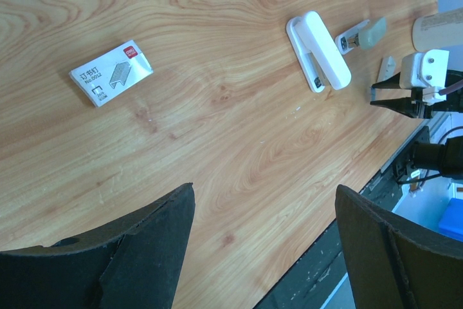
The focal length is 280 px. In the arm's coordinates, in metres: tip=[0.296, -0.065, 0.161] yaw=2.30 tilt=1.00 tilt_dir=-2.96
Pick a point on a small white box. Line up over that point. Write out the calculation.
Small white box: at (110, 73)
Where the gripper would land: (160, 162)
Error right in the picture ~ -0.046 m
Error up in the picture ~ 0.075 m
Picture right, in the arm's axes = (cos(yaw), sin(yaw)) = (cos(2.30), sin(2.30)) = (-0.666, 0.746)
Picture up, in the arm's axes = (-sin(yaw), cos(yaw)) = (-0.746, -0.666)
Move = error right * picture right + error up * picture up = -0.046 * (-0.666, 0.746) + 0.075 * (-0.746, -0.666) = (-0.025, -0.084) m
Goal = tip + move = (0.296, -0.065) + (-0.025, -0.084) = (0.271, -0.149) m
Length of the move = sqrt((-0.025)**2 + (-0.084)**2) = 0.088 m
Lined up before moving (within 0.02 m)? 0.088 >= 0.02, so no
